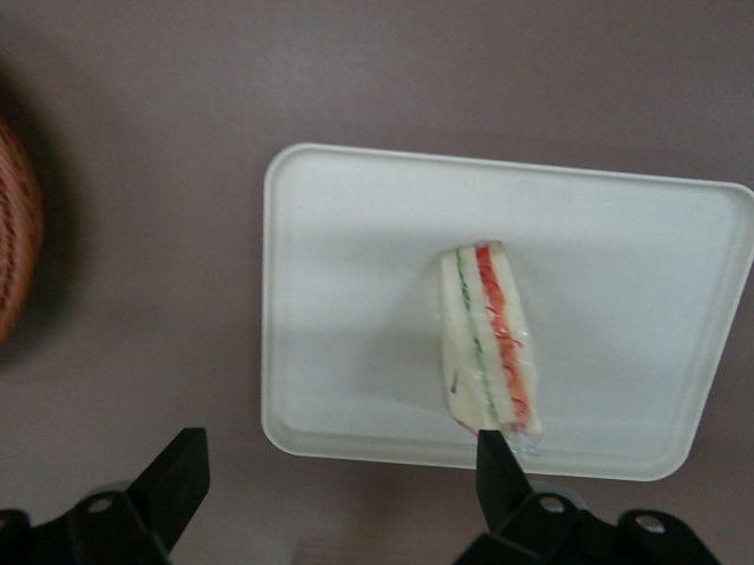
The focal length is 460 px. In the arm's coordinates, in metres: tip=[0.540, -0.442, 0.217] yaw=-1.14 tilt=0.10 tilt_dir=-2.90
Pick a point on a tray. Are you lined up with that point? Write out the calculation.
Tray: pixel (629, 264)
Spot straight below the gripper: (368, 284)
Gap right in the picture ~ 0.208 m
Gap up in the picture ~ 0.015 m
Picture right, in the arm's axes = (cos(yaw), sin(yaw)) = (cos(-1.14), sin(-1.14)) = (0.418, -0.909)
Picture up, in the arm's axes = (-sin(yaw), cos(yaw)) = (0.909, 0.418)
Move = gap right * picture right + gap up * picture up = 0.208 * (0.418, -0.909) + 0.015 * (0.909, 0.418) = (0.101, -0.183) m
Target = tip + move = (0.540, -0.442) + (0.101, -0.183) = (0.641, -0.625) m
Length of the move = sqrt(0.101**2 + (-0.183)**2) = 0.209 m
Lined up (within 0.02 m)? 0.209 >= 0.02, so no
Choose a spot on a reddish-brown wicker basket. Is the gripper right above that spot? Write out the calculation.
Reddish-brown wicker basket: pixel (21, 228)
Spot straight below the gripper: (368, 284)
Gap right in the picture ~ -0.225 m
Gap up in the picture ~ 0.056 m
Picture right, in the arm's axes = (cos(yaw), sin(yaw)) = (cos(-1.14), sin(-1.14)) = (0.418, -0.909)
Picture up, in the arm's axes = (-sin(yaw), cos(yaw)) = (0.909, 0.418)
Move = gap right * picture right + gap up * picture up = -0.225 * (0.418, -0.909) + 0.056 * (0.909, 0.418) = (-0.043, 0.228) m
Target = tip + move = (0.540, -0.442) + (-0.043, 0.228) = (0.497, -0.214) m
Length of the move = sqrt((-0.043)**2 + 0.228**2) = 0.232 m
Lined up (within 0.02 m)? 0.232 >= 0.02, so no
